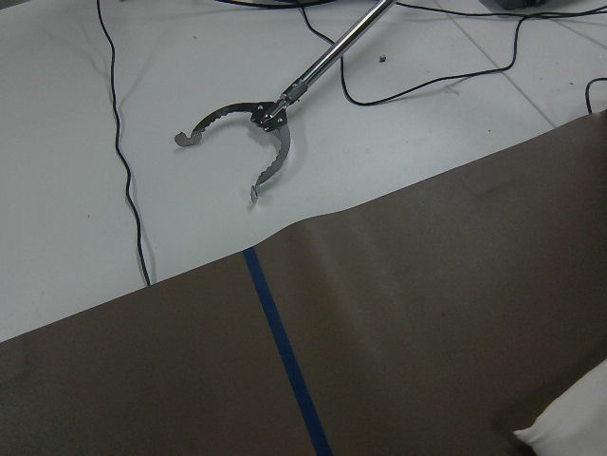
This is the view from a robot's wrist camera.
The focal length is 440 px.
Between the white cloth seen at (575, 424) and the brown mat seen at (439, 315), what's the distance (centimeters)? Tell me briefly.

approx 10.9 cm

